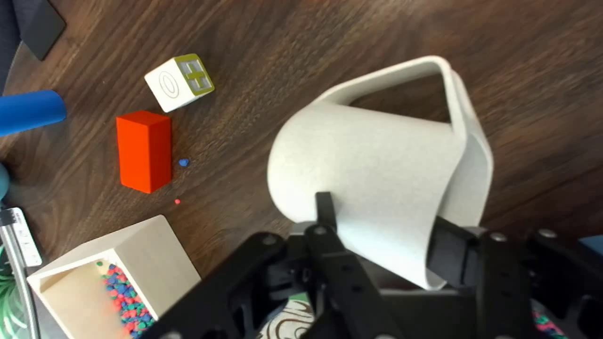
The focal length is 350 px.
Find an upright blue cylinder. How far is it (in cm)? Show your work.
Pixel: (30, 113)
Endpoints: (28, 92), (34, 128)
Span in the image = sqrt((34 - 28)^2 + (128 - 92)^2) = 36 px
Actual span: about 3.2 cm
Depth = focal length * actual span / span in the image = 350 * 3.2 / 36 = 31.1 cm
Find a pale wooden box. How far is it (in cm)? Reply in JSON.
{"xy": [156, 263], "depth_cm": 31.7}
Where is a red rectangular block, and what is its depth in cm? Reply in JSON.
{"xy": [141, 152], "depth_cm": 28.3}
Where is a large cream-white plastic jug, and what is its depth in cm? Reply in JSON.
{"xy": [371, 155], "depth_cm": 15.5}
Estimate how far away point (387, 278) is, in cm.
29.3
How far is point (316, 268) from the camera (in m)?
0.103
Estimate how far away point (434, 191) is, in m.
0.138
